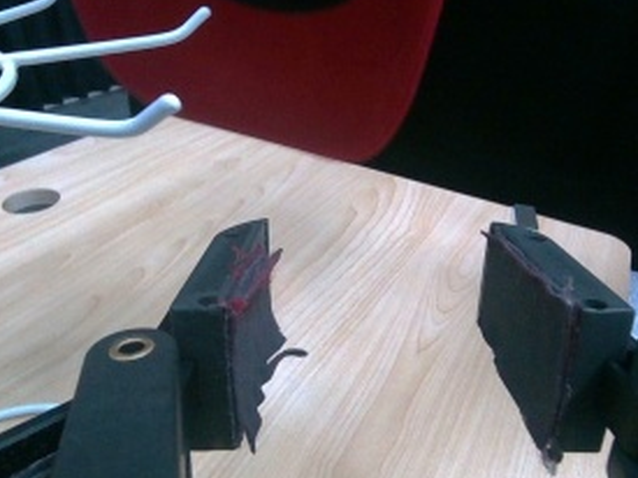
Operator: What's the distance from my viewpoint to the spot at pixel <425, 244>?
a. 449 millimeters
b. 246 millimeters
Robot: a.
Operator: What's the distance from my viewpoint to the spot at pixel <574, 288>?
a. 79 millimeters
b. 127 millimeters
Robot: a.
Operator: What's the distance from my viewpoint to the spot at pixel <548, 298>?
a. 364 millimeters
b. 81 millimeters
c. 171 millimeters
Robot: b.
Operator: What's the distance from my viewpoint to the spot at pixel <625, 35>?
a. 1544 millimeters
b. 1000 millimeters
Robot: b.
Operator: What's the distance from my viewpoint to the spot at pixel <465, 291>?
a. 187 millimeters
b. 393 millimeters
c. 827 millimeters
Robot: b.
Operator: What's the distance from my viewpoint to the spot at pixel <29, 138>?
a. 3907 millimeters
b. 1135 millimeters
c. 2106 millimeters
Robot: c.
